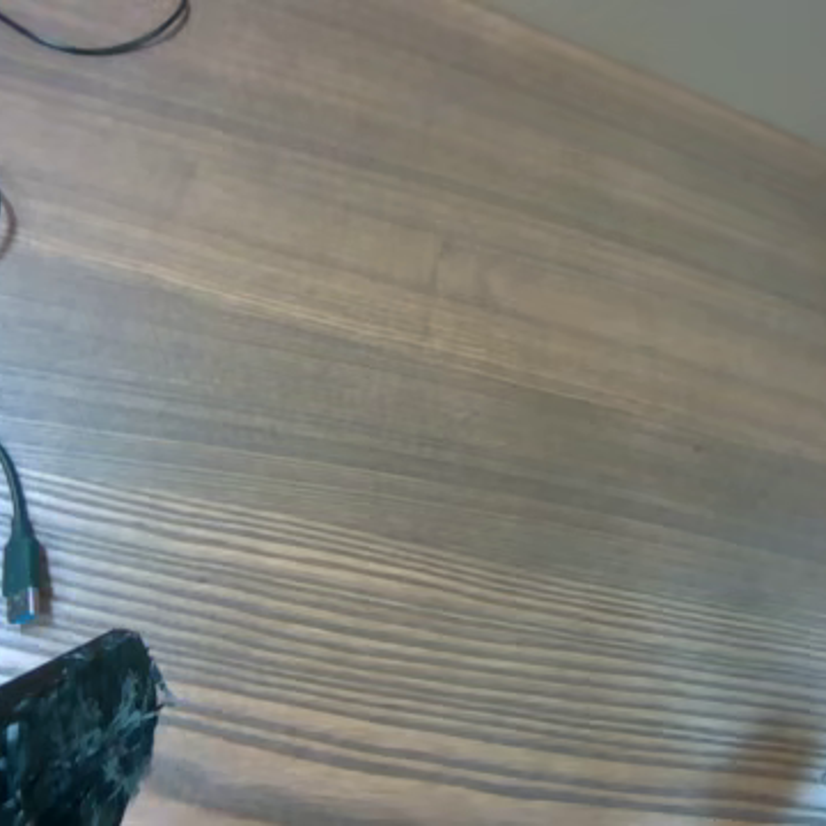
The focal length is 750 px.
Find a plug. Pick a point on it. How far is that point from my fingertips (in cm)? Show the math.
Where the fingertips would meet: at (510, 678), depth: about 9.5 cm
Plug: at (24, 581), depth: about 32.7 cm
Ahead = object depth - fingertip depth = 32.7 - 9.5 = 23.2 cm
Right of the fingertips: about -21.8 cm
Down from the fingertips: about 4.0 cm
Straight-line distance = sqrt(ahead^2 + right^2 + down^2) = sqrt(23.2^2 + (-21.8)^2 + 4.0^2) = 32.1 cm
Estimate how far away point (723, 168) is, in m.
0.685
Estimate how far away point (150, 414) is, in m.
0.388
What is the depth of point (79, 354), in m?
0.388
